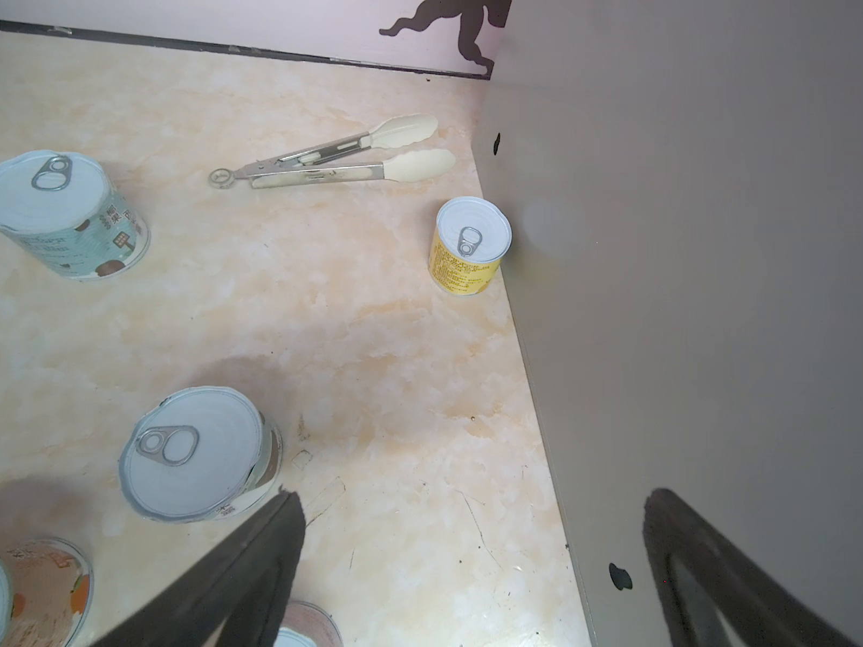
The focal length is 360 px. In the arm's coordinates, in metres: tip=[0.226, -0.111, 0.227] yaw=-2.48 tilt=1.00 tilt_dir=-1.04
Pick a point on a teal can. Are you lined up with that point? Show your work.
Teal can: pixel (49, 198)
Going straight down, the gripper lands at: (409, 524)
Error right in the picture ≈ -0.281 m
Error up in the picture ≈ 0.195 m
Picture right, in the arm's axes = (cos(yaw), sin(yaw)) = (cos(-2.48), sin(-2.48)) = (-0.789, -0.614)
Picture up, in the arm's axes = (-sin(yaw), cos(yaw)) = (0.614, -0.789)
Move = error right * picture right + error up * picture up = -0.281 * (-0.789, -0.614) + 0.195 * (0.614, -0.789) = (0.341, 0.019) m
Goal = tip + move = (0.226, -0.111) + (0.341, 0.019) = (0.567, -0.092) m
Length of the move = sqrt(0.341^2 + 0.019^2) = 0.342 m
Lined up (within 0.02 m)? 0.342 >= 0.02, so no
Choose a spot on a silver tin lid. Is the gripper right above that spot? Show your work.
Silver tin lid: pixel (189, 456)
Going straight down, the gripper lands at: (409, 524)
Error right in the picture ≈ -0.138 m
Error up in the picture ≈ 0.033 m
Picture right, in the arm's axes = (cos(yaw), sin(yaw)) = (cos(-2.48), sin(-2.48)) = (-0.789, -0.614)
Picture up, in the arm's axes = (-sin(yaw), cos(yaw)) = (0.614, -0.789)
Move = error right * picture right + error up * picture up = -0.138 * (-0.789, -0.614) + 0.033 * (0.614, -0.789) = (0.129, 0.059) m
Goal = tip + move = (0.226, -0.111) + (0.129, 0.059) = (0.355, -0.052) m
Length of the move = sqrt(0.129^2 + 0.059^2) = 0.142 m
Lined up (within 0.02 m)? 0.142 >= 0.02, so no
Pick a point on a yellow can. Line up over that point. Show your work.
Yellow can: pixel (473, 227)
Going straight down, the gripper lands at: (409, 524)
Error right in the picture ≈ 0.040 m
Error up in the picture ≈ 0.234 m
Picture right, in the arm's axes = (cos(yaw), sin(yaw)) = (cos(-2.48), sin(-2.48)) = (-0.789, -0.614)
Picture up, in the arm's axes = (-sin(yaw), cos(yaw)) = (0.614, -0.789)
Move = error right * picture right + error up * picture up = 0.040 * (-0.789, -0.614) + 0.234 * (0.614, -0.789) = (0.112, -0.209) m
Goal = tip + move = (0.226, -0.111) + (0.112, -0.209) = (0.338, -0.320) m
Length of the move = sqrt(0.112^2 + (-0.209)^2) = 0.237 m
Lined up already (within 0.02 m)? 0.237 >= 0.02, so no
